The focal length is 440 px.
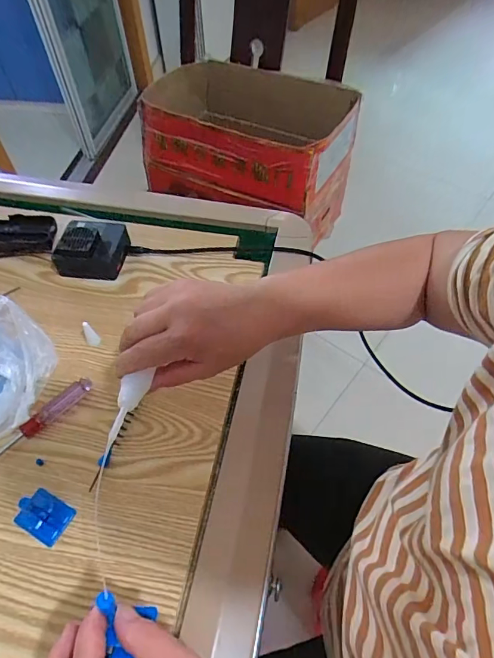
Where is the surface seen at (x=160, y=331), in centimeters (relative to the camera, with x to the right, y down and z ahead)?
(-6.4, 0.1, 32.4)

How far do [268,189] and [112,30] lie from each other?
172.4cm

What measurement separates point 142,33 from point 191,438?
2.386 meters

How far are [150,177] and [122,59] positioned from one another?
62.33 inches

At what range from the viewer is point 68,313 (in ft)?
1.727

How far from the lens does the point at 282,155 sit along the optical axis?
80.6 centimetres

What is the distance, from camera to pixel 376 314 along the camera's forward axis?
0.400 metres

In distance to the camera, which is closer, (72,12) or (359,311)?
(359,311)

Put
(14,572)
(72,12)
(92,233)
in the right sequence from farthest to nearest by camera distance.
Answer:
(72,12)
(92,233)
(14,572)

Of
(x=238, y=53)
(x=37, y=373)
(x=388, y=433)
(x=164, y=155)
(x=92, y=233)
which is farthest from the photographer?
(x=238, y=53)

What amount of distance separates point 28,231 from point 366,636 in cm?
58.6

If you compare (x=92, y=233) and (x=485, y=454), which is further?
(x=92, y=233)

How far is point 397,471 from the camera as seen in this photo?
0.446 m

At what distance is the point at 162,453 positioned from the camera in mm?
424

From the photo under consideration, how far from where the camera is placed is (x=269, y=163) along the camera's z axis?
0.828 meters

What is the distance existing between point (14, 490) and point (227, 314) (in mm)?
269

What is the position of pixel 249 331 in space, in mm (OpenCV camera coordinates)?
(2, 2, 340)

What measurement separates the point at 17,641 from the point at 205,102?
3.685 ft

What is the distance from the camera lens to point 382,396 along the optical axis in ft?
4.056

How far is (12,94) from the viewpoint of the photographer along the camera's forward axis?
231.3 centimetres

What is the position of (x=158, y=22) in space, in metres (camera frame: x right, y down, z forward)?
(-0.427, -1.479, 2.117)

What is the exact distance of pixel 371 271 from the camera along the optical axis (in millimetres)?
394
